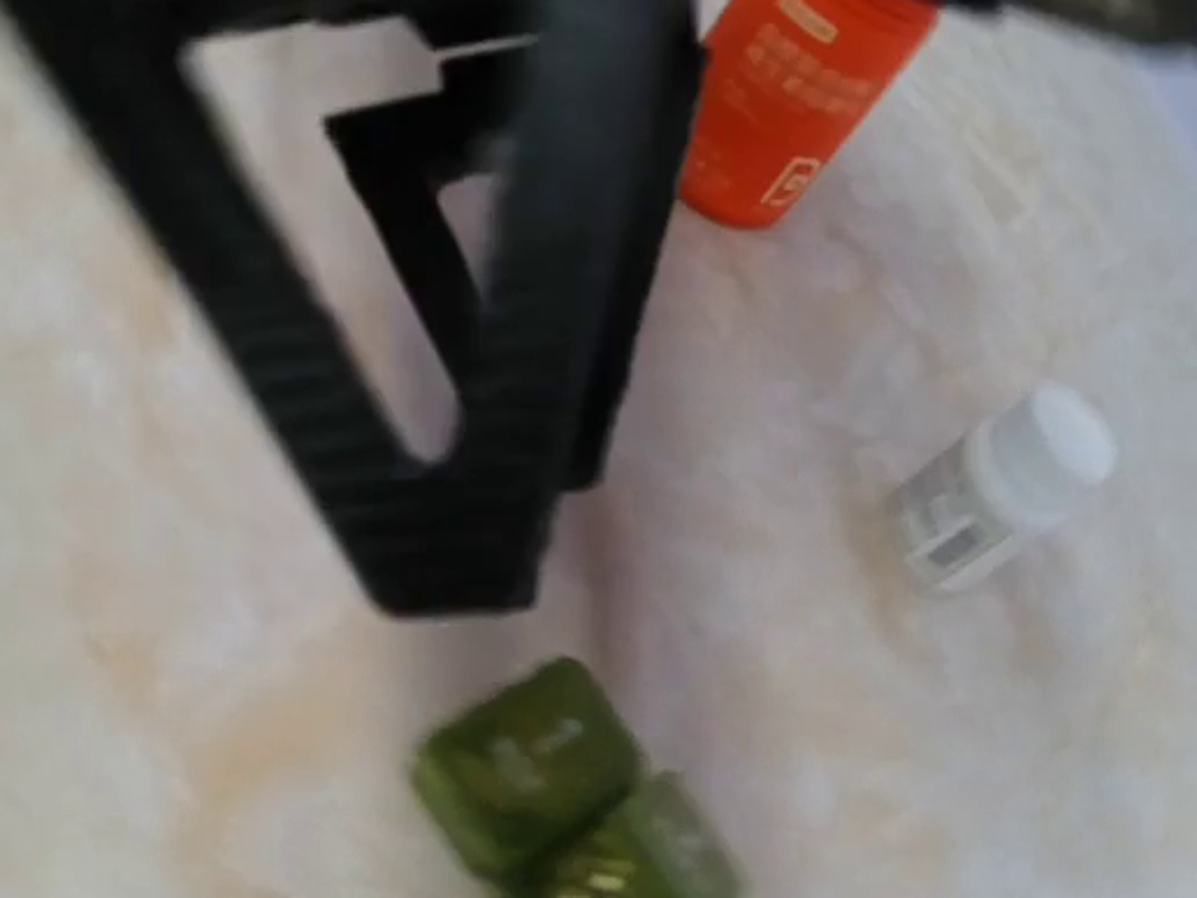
Prompt: Which of the two gets the smaller horizontal pixel coordinate, the small white bottle at pixel (x=1012, y=479) or the orange-red bottle at pixel (x=813, y=38)?
Response: the orange-red bottle

Prompt: Reading the scene right to left like a line of text, which comes first, the orange-red bottle at pixel (x=813, y=38) or the small white bottle at pixel (x=1012, y=479)?
Response: the small white bottle

Prompt: Plotting raw top-origin pixel (x, y) centers on a standard y-up chart, which point sits nearer the chart's bottom, the orange-red bottle at pixel (x=813, y=38) or the small white bottle at pixel (x=1012, y=479)?
Response: the orange-red bottle

